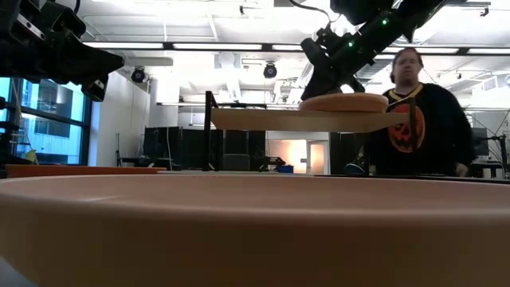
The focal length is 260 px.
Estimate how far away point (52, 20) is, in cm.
36.6
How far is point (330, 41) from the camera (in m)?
0.488
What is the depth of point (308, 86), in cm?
52.5
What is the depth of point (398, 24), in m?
0.417
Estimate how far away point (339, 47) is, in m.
0.482
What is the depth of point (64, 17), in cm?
38.2
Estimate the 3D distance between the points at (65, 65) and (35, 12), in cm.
6.6
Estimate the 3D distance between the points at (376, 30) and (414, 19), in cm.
7.0
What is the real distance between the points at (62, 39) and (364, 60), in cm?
46.3
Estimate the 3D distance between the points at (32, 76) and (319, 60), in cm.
43.0
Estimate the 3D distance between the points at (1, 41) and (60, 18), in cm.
11.1
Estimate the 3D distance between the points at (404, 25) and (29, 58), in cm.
55.3
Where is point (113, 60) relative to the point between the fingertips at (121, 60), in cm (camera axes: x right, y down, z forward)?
-0.8, 0.2, -0.7
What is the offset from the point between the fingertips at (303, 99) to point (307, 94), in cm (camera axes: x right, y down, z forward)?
0.5, -0.7, -1.6
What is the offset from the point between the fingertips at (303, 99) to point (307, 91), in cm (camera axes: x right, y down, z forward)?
0.5, -1.4, -1.5
